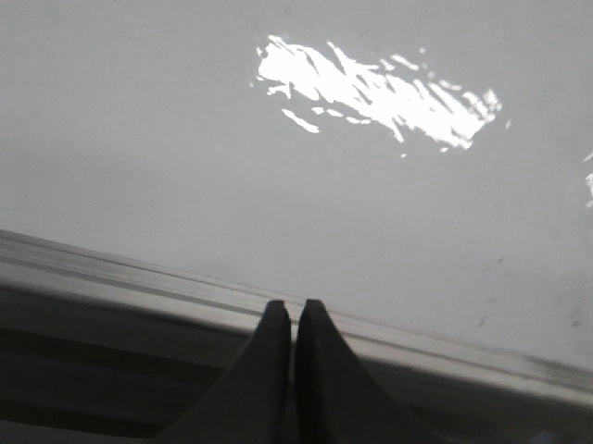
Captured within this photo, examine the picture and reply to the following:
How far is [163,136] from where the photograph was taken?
192 millimetres

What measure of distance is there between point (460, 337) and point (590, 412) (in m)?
0.09

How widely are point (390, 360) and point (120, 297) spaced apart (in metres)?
0.12

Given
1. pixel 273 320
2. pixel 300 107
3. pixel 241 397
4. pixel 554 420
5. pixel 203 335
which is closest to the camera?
pixel 241 397

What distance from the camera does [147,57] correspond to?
0.19 meters

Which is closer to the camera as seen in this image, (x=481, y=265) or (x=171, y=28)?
(x=171, y=28)

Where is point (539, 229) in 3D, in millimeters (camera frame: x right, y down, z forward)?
(129, 14, 245)

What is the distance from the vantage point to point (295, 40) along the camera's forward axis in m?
0.21

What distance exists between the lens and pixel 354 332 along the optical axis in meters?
0.20

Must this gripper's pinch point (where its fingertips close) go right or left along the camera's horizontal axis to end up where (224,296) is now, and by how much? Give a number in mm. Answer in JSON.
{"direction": "left", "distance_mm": 29}

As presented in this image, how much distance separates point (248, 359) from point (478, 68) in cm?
21.6

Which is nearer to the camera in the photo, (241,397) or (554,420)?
(241,397)

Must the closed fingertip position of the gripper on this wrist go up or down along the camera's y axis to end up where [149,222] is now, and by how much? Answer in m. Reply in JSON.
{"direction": "up", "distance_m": 0.025}

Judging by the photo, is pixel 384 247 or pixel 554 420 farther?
pixel 554 420

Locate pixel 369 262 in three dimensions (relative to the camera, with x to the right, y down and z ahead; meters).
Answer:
(0.034, 0.027, 0.214)

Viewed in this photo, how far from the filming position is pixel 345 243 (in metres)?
0.21

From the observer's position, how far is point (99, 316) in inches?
6.58

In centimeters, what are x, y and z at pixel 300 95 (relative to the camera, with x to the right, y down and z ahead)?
(0.2, -5.0, 21.3)

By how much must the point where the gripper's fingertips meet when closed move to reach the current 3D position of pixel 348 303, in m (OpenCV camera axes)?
(0.024, 0.013, 0.093)

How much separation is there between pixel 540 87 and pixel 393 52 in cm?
9.0

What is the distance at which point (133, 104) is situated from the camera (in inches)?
7.48

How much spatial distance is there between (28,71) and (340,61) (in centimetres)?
13.3

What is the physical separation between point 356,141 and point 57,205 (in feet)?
0.43

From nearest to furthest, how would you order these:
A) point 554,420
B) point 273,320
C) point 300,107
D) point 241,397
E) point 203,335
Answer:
point 241,397 < point 273,320 < point 203,335 < point 300,107 < point 554,420

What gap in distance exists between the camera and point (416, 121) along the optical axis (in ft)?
0.75

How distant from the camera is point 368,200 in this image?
217mm

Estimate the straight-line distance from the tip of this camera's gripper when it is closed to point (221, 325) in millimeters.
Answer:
74
